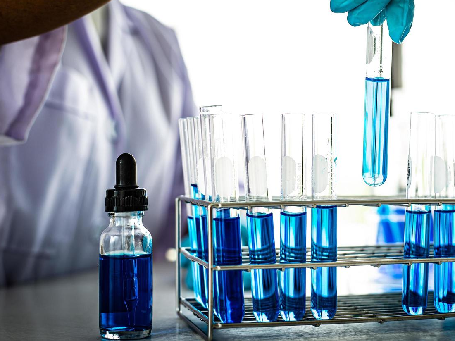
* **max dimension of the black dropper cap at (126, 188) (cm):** 3.9
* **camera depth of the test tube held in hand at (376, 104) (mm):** 599
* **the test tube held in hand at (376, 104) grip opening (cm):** 1.7
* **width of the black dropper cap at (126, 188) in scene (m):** 0.026
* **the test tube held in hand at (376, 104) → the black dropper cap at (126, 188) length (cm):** 17.8
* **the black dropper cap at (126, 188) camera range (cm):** 58.9
